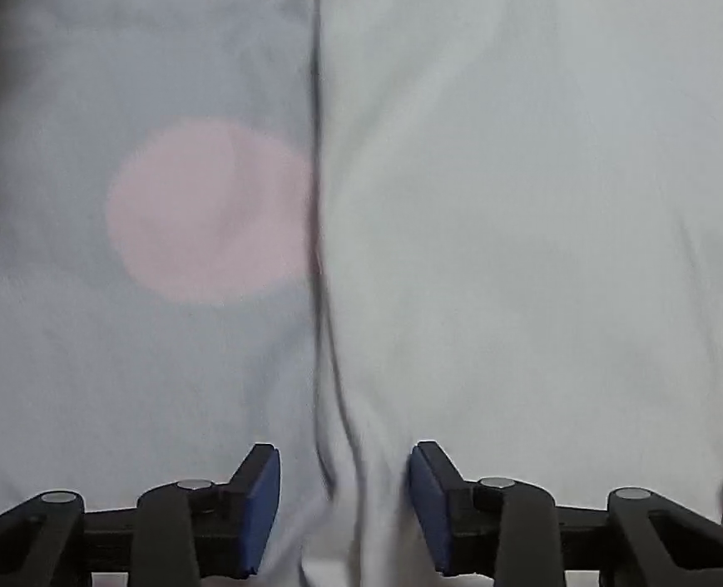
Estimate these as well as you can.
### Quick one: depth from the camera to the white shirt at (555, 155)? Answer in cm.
23.4 centimetres

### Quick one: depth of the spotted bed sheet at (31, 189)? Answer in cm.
18.3 centimetres

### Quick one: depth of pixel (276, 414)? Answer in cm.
17.0 centimetres

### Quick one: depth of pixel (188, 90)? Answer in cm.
21.4 centimetres

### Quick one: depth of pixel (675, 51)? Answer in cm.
30.6 centimetres

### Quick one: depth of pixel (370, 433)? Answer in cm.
16.9 centimetres

